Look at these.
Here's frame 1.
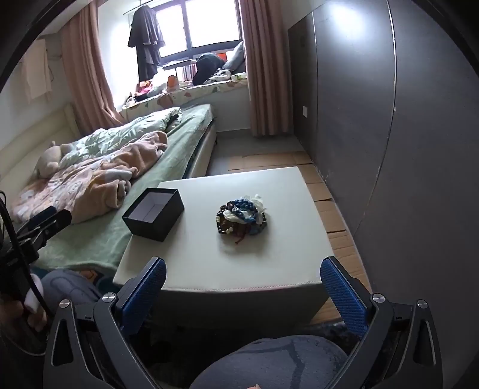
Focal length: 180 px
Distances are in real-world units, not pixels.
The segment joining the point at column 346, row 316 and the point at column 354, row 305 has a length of 0.010 m.
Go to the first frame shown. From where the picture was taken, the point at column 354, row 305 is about 0.064 m away.
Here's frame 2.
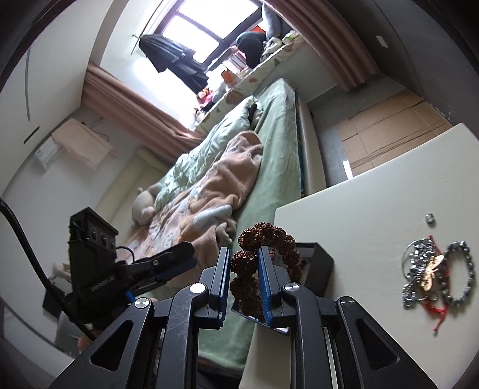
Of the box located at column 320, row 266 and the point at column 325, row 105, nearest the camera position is the box located at column 320, row 266.
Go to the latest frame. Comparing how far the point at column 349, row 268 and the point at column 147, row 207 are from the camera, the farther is the point at column 147, row 207.
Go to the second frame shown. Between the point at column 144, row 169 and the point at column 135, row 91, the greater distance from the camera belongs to the point at column 144, row 169.
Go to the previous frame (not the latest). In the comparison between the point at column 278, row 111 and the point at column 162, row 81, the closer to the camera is the point at column 278, row 111.
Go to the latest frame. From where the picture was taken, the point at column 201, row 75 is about 1.803 m away.
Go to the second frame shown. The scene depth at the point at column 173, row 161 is 2.304 m.
